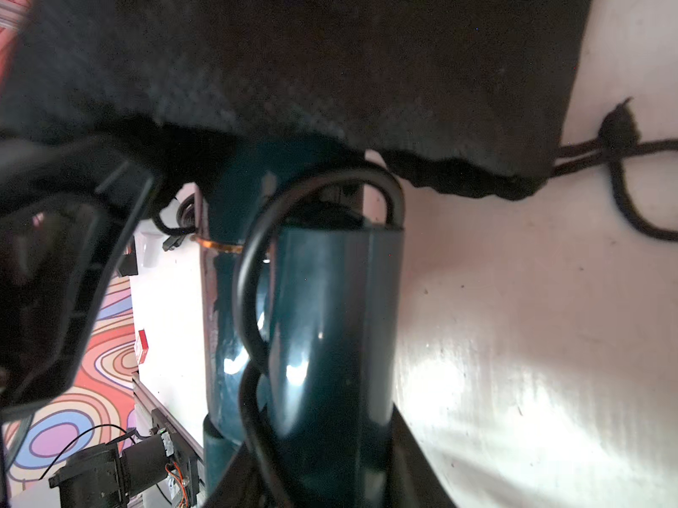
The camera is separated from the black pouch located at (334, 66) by 0.055 metres.
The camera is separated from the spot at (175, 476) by 0.428 metres.
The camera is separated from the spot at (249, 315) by 0.078 metres.
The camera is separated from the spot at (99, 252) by 0.074 metres.
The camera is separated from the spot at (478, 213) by 0.129 metres.
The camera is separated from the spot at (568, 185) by 0.107 metres.
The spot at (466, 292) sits 0.135 metres from the camera.
